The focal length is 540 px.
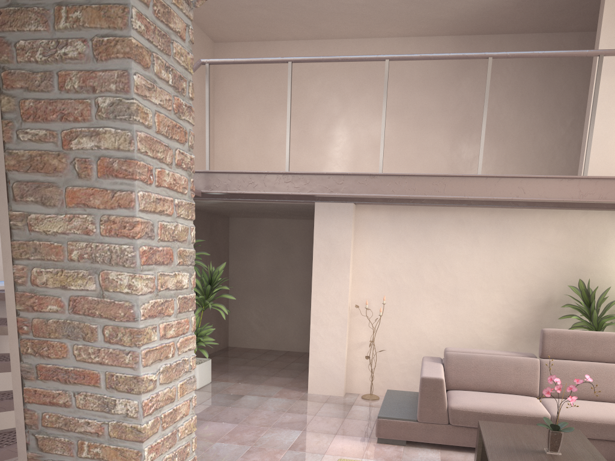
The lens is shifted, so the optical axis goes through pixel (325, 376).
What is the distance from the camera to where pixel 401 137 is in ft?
23.5

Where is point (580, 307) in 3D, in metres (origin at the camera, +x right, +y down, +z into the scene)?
(2.41, -0.65, 5.16)

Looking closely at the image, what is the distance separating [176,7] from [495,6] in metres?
5.72

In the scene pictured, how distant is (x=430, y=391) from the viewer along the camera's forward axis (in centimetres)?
427

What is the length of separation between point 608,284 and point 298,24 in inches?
189

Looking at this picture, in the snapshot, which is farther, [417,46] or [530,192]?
[417,46]

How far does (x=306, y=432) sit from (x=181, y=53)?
331cm

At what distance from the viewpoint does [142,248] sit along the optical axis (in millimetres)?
1597

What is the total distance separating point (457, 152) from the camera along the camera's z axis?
707cm

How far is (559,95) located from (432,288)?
10.7 ft

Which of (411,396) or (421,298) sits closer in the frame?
(411,396)

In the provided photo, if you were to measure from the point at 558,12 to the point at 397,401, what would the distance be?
486 cm

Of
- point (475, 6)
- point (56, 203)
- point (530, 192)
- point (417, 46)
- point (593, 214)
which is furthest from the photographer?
point (417, 46)

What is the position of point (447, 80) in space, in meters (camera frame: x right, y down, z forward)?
(1.55, -3.76, 6.92)

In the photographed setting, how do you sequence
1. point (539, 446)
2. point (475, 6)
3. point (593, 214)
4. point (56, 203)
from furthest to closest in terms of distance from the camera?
point (475, 6), point (593, 214), point (539, 446), point (56, 203)

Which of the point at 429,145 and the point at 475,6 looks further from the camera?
the point at 429,145

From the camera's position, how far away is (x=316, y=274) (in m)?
5.73

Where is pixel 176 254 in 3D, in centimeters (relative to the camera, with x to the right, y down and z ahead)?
(-50, -41, 182)

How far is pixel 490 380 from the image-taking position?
15.4ft

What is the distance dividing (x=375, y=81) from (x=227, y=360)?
4.19 meters

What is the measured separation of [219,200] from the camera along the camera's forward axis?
233 inches

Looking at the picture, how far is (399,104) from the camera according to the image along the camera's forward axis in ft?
23.3

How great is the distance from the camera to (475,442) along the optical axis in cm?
428
